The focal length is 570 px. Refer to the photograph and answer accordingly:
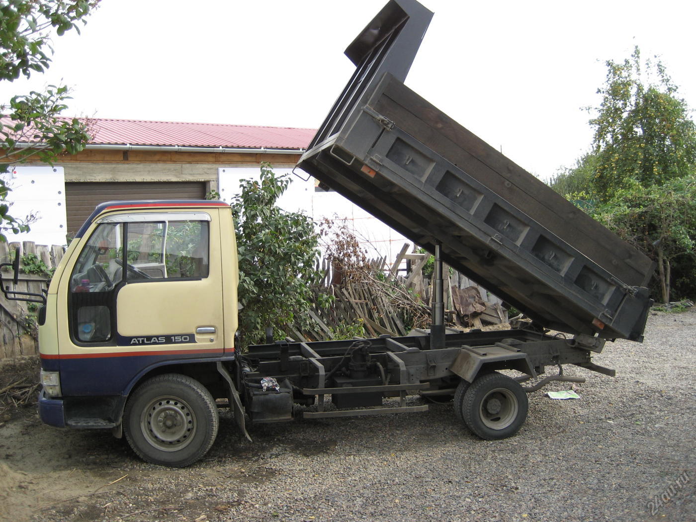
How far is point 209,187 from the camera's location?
43.5 ft

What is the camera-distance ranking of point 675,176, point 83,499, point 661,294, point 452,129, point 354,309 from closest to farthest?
point 83,499 → point 452,129 → point 354,309 → point 661,294 → point 675,176

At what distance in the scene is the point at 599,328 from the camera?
19.2ft

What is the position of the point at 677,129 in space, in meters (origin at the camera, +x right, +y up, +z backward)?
(12.03, 4.79, -20.81)

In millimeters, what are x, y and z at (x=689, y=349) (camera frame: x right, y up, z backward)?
(5960, -1547, -9953)

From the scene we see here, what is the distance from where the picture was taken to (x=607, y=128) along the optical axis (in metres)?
22.1

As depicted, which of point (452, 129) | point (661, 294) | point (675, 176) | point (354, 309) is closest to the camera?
point (452, 129)

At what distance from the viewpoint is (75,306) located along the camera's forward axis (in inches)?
191

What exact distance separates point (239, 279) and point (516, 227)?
3.66 m

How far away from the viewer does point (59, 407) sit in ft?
15.8

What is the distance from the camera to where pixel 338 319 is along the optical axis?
10.2m

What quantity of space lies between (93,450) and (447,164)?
4314 millimetres

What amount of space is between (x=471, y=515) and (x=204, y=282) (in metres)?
2.88

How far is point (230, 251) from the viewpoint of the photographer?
5.16m

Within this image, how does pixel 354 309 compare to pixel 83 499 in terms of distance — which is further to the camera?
pixel 354 309

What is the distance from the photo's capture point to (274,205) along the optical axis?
836 centimetres

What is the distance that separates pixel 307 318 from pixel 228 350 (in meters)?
3.97

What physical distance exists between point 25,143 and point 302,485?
858cm

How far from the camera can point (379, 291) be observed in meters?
10.6

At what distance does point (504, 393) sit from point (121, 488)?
3.73 meters

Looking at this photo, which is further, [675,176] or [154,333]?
[675,176]

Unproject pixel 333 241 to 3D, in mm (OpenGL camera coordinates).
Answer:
(-273, 365, -10617)

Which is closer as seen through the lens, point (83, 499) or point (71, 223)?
point (83, 499)
